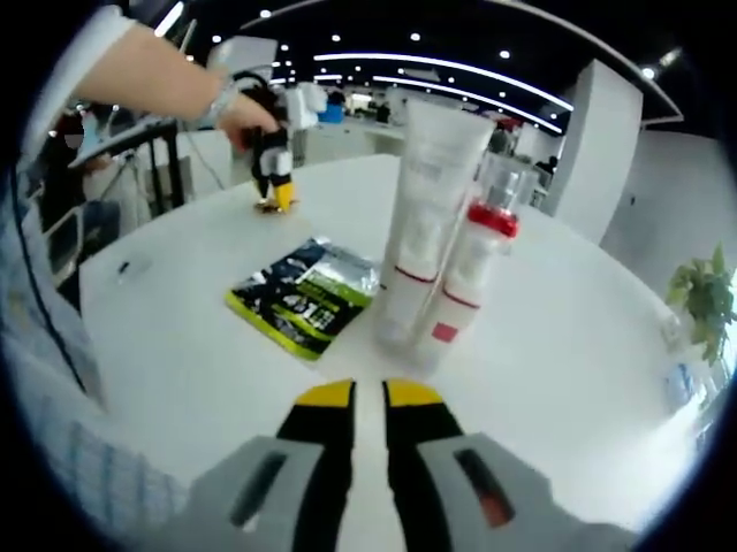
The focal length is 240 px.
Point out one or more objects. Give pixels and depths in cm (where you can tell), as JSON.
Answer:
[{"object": "potted plant", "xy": [705, 301]}, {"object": "red collar", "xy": [493, 220], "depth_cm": 14.1}, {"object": "tall white tube", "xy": [425, 219], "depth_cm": 14.0}, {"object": "dark green-and-black sachet", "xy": [305, 297], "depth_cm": 23.0}]

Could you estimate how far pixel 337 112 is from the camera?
2615 mm

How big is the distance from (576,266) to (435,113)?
1.878 ft

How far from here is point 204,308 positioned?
197 millimetres

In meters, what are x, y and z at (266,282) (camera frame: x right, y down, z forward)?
(-0.108, 0.009, 0.236)

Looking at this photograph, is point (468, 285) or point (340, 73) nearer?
point (468, 285)

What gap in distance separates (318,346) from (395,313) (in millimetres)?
69

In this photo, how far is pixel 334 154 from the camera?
2632 millimetres

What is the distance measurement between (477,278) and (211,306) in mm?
232

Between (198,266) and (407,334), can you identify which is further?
(198,266)

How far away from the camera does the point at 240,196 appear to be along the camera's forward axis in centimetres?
41.8

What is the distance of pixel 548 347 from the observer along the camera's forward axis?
0.223 meters

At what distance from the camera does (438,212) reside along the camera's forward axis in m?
0.145

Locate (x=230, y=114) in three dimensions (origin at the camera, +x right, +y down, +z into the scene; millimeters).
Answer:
(-178, -204, 221)

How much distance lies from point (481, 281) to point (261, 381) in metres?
0.168

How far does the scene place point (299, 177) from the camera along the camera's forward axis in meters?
0.545

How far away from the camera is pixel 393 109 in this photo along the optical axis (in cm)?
450.6

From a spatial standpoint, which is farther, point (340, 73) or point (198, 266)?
point (340, 73)
